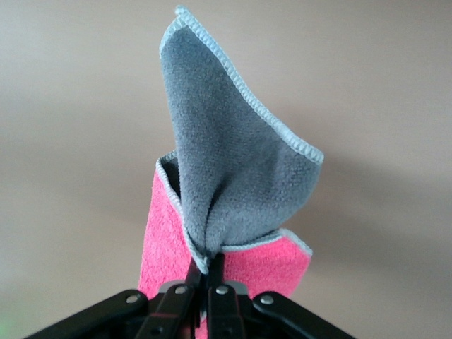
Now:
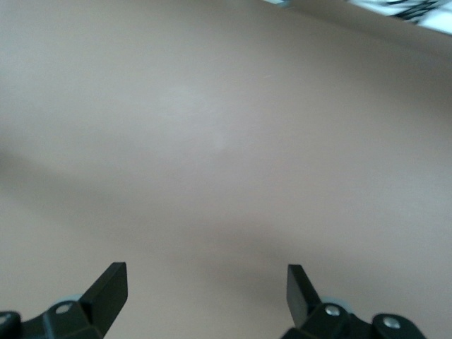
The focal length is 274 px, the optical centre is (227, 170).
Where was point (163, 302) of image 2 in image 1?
hidden
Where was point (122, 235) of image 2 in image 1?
[109, 205]
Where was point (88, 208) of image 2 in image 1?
[72, 182]
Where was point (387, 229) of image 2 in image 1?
[411, 169]
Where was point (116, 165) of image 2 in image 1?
[86, 133]
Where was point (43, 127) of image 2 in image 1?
[12, 104]
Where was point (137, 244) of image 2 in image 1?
[124, 213]
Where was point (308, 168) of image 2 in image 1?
[297, 104]
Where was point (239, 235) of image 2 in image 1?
hidden
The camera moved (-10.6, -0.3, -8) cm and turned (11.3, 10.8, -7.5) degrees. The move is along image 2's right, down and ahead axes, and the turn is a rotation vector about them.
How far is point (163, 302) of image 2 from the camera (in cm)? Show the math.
Match in image 1: hidden, so can't triangulate
Depth by eye ≈ 46.1 cm
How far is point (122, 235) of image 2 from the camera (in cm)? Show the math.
Match in image 1: (109, 205)
Lens distortion: small
Corrected for the turn = (109, 205) rotated by (-11.3, -10.8, 7.5) degrees = (26, 247)
Parallax in x = 26 − 122 = -96 px
Pixels from centre = 26 − 227 = -201 px
Depth = (focal length × move right − pixels from centre × move ahead) / parallax = (274 × (-10.6) − (-201) × (-8)) / (-96) = (-2904.4 − 1608) / (-96) = -4512.4 / (-96) = 47.0 cm
